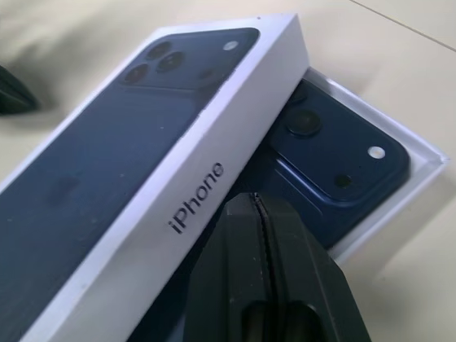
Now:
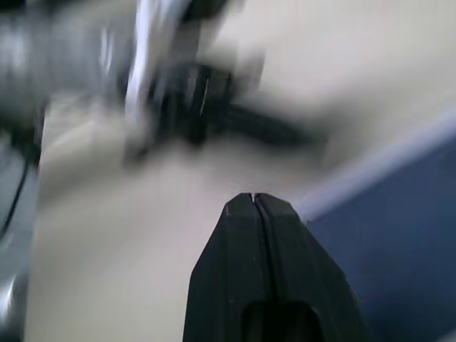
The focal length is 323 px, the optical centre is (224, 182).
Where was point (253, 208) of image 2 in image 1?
on the gripper
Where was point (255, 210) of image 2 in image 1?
on the gripper
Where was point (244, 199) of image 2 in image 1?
on the gripper
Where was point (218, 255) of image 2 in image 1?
on the gripper
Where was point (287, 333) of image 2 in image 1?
on the gripper
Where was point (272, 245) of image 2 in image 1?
on the gripper
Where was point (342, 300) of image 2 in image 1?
on the gripper
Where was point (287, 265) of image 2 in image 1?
on the gripper
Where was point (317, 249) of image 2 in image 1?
on the gripper
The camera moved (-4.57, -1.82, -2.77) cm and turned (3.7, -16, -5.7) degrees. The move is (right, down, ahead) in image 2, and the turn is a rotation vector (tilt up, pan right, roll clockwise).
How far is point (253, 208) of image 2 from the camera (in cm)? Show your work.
Same point in image 1: it moves with the camera, so can't triangulate
Estimated depth ≈ 8.1 cm
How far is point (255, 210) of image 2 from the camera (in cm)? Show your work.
Same point in image 1: it moves with the camera, so can't triangulate
Estimated depth ≈ 8.0 cm
